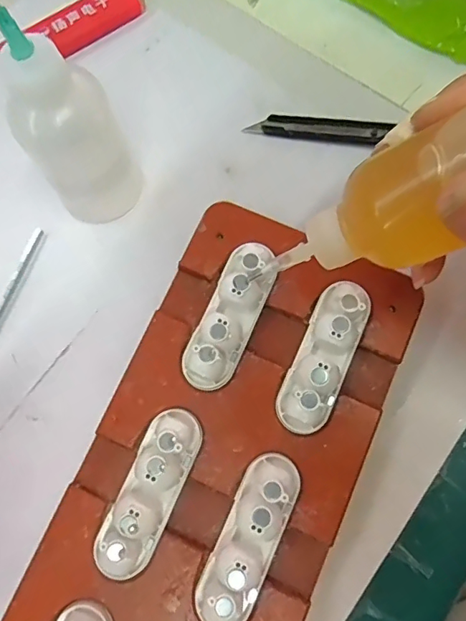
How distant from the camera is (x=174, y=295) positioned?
20.7 centimetres

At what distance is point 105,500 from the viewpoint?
188 mm

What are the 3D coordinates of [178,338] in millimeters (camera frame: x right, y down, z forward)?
(-23, 12, 202)

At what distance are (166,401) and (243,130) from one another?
0.137m

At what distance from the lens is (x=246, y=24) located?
0.840 ft

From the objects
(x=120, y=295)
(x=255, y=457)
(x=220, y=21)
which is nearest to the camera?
(x=255, y=457)

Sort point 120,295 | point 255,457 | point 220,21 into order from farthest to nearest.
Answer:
point 220,21
point 120,295
point 255,457

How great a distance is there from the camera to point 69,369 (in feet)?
0.704

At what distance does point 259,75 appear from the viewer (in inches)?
9.80

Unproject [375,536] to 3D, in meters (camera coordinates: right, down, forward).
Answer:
(0.059, 0.093, 0.202)

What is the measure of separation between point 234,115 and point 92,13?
89 mm

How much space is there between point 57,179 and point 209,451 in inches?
4.87

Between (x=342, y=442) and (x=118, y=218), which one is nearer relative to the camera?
(x=342, y=442)

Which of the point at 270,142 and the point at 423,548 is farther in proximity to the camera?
the point at 270,142

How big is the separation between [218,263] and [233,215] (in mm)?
23

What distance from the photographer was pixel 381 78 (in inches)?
9.70

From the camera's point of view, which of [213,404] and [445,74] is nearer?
[213,404]

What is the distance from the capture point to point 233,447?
0.190m

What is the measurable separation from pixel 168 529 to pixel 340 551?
0.073m

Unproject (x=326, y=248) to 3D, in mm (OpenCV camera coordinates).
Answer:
(31, -20, 162)

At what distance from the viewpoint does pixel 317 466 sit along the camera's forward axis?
0.187 m

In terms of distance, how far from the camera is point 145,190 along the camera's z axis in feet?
0.777
